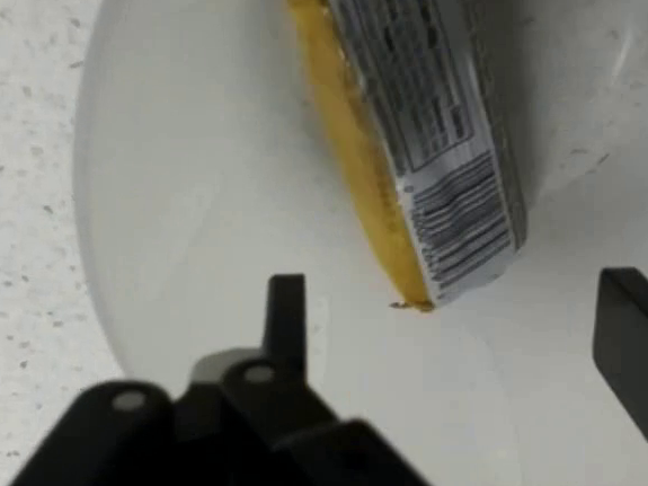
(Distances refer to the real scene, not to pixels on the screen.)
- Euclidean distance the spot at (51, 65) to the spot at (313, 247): 9.2 centimeters
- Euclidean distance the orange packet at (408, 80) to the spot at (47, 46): 9.3 centimeters
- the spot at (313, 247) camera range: 25.1 centimeters
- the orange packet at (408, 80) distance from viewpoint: 18.7 centimeters
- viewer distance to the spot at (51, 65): 20.9 centimeters
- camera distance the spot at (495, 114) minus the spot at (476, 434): -9.8 centimeters
